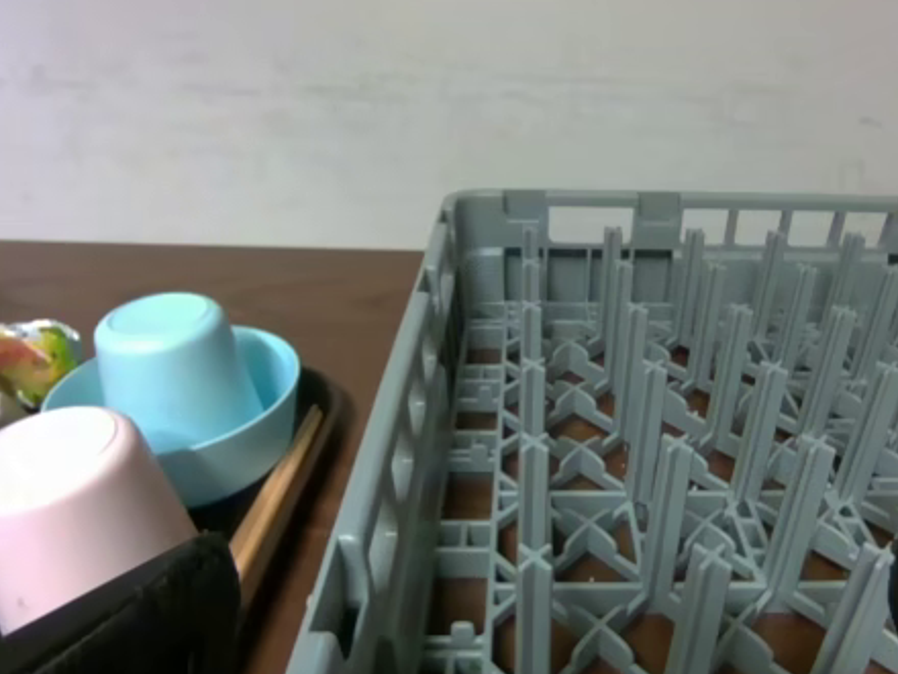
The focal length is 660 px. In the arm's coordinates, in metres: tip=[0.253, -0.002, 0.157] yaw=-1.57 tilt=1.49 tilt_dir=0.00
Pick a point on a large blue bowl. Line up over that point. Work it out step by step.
Large blue bowl: at (213, 468)
Going straight down, the gripper lands: below the picture
Offset right in the picture ≈ -0.159 m
Offset up in the picture ≈ 0.177 m
Picture right, in the arm's axes = (cos(yaw), sin(yaw)) = (cos(-1.57), sin(-1.57)) = (0.001, -1.000)
Picture up, in the arm's axes = (-sin(yaw), cos(yaw)) = (1.000, 0.001)
Move = offset right × picture right + offset up × picture up = -0.159 × (0.001, -1.000) + 0.177 × (1.000, 0.001) = (0.177, 0.159) m
Target = tip + move = (0.253, -0.002) + (0.177, 0.159) = (0.430, 0.157) m
Length of the move = √(0.177² + 0.159²) = 0.238 m
Already lined up (within 0.02 m)? 0.238 ≥ 0.02, so no
